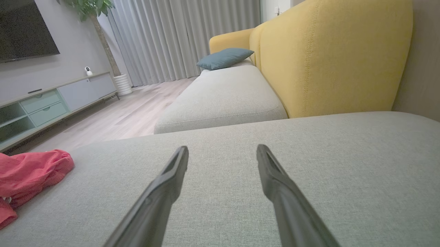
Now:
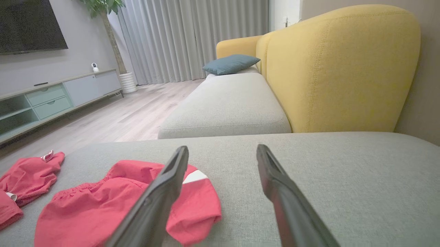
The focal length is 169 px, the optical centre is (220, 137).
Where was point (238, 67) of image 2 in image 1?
[232, 60]
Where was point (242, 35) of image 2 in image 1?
[234, 30]
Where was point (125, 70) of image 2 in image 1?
[119, 72]
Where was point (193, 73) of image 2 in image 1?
[188, 71]
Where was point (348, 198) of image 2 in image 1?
[347, 174]
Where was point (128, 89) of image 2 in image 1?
[124, 91]
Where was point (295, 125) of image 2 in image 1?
[291, 110]
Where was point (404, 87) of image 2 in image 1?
[398, 64]
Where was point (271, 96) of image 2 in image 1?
[266, 86]
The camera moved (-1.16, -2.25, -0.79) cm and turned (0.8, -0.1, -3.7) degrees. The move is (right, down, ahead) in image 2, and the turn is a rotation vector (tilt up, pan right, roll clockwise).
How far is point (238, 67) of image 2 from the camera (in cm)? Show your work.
In image 1: (232, 60)
Lens distortion: small
Corrected for the turn = (232, 60) rotated by (-0.8, 0.1, 3.7) degrees = (237, 64)
Parallax in y = 64 - 67 = -3 px, too small to triangulate
Estimated depth ≈ 164.8 cm
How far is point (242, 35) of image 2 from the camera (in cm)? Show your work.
In image 1: (234, 30)
Lens distortion: small
Corrected for the turn = (234, 30) rotated by (-0.8, 0.1, 3.7) degrees = (241, 34)
Parallax in x = 241 - 242 = -1 px, too small to triangulate
Estimated depth ≈ 329.5 cm
